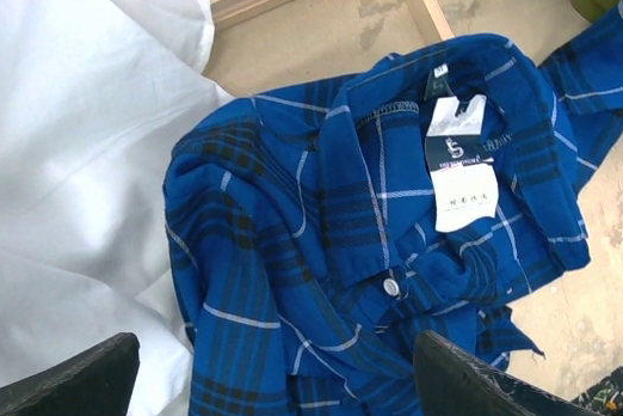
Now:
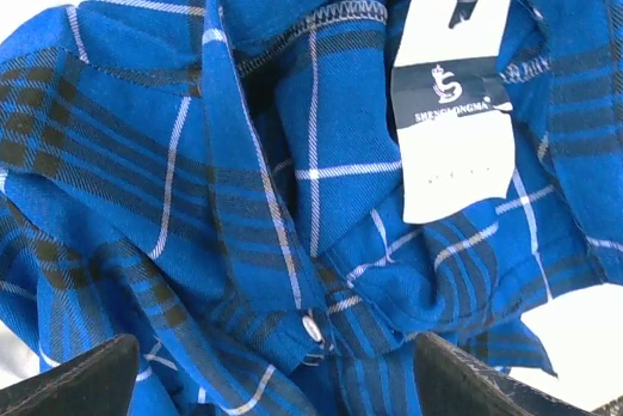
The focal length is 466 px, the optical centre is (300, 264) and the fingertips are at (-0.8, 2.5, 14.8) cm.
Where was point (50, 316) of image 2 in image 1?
[226, 274]
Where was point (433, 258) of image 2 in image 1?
[458, 249]
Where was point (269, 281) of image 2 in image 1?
[364, 254]
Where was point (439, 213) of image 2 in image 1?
[457, 225]
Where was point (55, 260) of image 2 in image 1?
[247, 229]
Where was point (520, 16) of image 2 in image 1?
[491, 113]
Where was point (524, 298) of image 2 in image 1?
[514, 286]
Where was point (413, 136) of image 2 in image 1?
[439, 175]
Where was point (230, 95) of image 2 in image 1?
[350, 139]
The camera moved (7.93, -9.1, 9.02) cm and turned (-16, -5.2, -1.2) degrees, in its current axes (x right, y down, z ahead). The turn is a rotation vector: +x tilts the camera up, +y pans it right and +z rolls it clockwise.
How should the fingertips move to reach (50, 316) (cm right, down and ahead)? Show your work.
Same point in image 1: (226, 274)
Lens distortion: small
Without the rotation = (226, 274) rotated by (16, 5.2, 1.2) degrees = (269, 140)
Shift in x = 269 - 50 = 219 px
Pixels from centre = 269 - 300 = -31 px
Depth = (focal length * move right - pixels from centre * move ahead) / shift = (466 * 7.93 - (-31) * 9.02) / 219 = (3695.38 - (-279.62)) / 219 = 3975 / 219 = 18.2 cm
Right of the camera = (x - centre x) * depth / focal length = (50 - 300) * 18.2 / 466 = -9.8 cm
Down from the camera = (y - centre y) * depth / focal length = (316 - 264) * 18.2 / 466 = 2.0 cm
Offset = (right, down, depth) - fingertips = (-9.8, 2.0, 18.2) - (-0.8, 2.5, 14.8) = (-9.0, -0.5, 3.4) cm
Between the fingers? no
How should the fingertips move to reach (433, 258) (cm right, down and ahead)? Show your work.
Same point in image 1: (458, 249)
Lens distortion: small
Without the rotation = (458, 249) rotated by (16, 5.2, 1.2) degrees = (518, 115)
Shift in y = 115 - 258 = -143 px
Pixels from centre = 115 - 264 = -149 px
Depth = (focal length * move down - pixels from centre * move ahead) / shift = (466 * (-9.1) - (-149) * 9.02) / (-143) = (-4240.6 - (-1343.98)) / (-143) = -2896.62 / (-143) = 20.3 cm
Right of the camera = (x - centre x) * depth / focal length = (433 - 300) * 20.3 / 466 = 5.8 cm
Down from the camera = (y - centre y) * depth / focal length = (258 - 264) * 20.3 / 466 = -0.3 cm
Offset = (right, down, depth) - fingertips = (5.8, -0.3, 20.3) - (-0.8, 2.5, 14.8) = (6.6, -2.8, 5.5) cm
Between the fingers? no
